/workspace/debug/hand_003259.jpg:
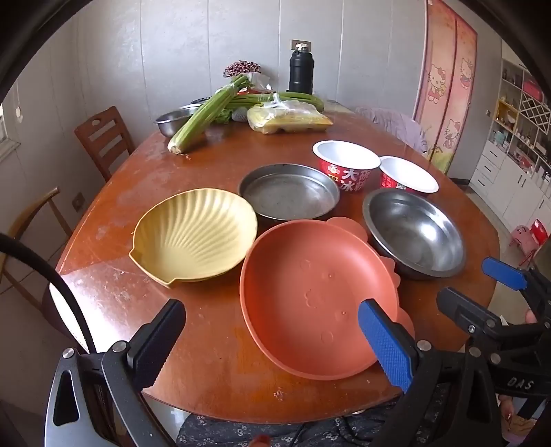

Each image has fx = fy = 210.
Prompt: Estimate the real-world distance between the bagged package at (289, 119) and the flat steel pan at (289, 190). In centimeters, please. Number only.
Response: 27.4

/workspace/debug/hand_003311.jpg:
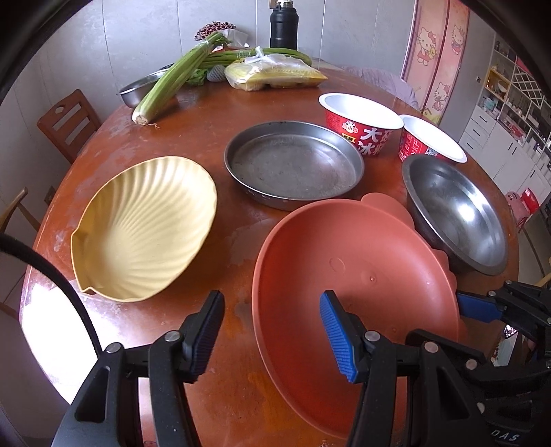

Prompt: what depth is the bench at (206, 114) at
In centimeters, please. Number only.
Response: 29.7

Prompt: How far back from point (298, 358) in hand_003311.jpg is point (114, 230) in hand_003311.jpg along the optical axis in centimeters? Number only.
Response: 5.5

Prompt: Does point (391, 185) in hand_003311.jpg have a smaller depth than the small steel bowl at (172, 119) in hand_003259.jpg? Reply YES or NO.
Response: YES

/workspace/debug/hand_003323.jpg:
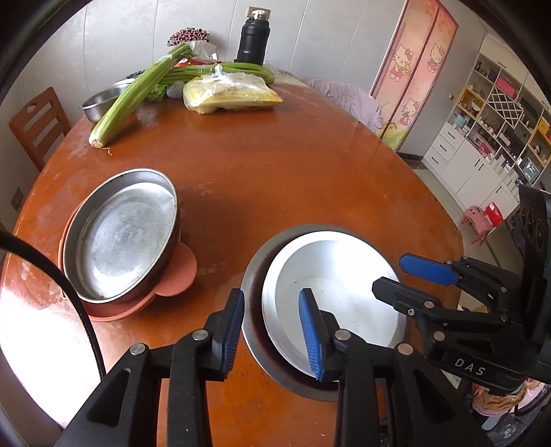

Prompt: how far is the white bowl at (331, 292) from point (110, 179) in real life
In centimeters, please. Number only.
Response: 24.6

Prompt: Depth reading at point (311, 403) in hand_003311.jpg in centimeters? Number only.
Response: 8.2

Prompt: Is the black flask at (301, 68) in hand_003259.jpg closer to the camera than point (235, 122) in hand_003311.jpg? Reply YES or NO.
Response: NO

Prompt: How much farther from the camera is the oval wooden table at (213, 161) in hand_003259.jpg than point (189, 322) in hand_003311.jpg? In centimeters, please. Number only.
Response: 29.9

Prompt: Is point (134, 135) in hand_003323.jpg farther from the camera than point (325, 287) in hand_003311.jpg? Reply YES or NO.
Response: YES

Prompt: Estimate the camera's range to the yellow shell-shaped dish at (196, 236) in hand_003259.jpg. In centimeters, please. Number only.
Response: 23.5

